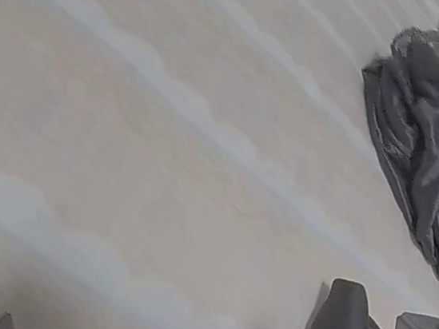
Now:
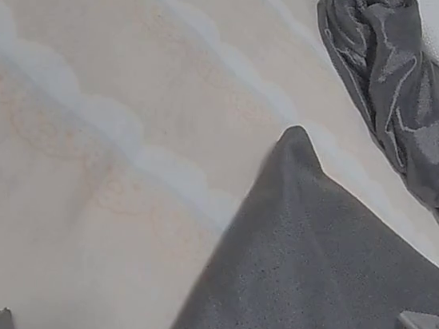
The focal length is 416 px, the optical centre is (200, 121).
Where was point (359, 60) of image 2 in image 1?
[403, 157]
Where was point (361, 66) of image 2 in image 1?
[405, 165]
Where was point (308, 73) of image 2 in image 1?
[364, 192]
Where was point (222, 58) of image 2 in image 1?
[301, 216]
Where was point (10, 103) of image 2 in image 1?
out of view
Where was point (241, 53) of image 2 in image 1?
[314, 200]
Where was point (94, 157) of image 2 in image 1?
out of view
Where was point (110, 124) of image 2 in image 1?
out of view
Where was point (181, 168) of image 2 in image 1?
out of view
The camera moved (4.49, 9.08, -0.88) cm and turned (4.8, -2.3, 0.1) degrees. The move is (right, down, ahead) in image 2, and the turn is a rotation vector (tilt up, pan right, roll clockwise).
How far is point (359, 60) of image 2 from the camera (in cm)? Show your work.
Same point in image 1: (403, 157)
Lens distortion: too large to triangulate
Depth ≈ 26.9 cm
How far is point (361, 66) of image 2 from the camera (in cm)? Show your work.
Same point in image 1: (405, 165)
Lens distortion: too large to triangulate
Depth ≈ 26.8 cm
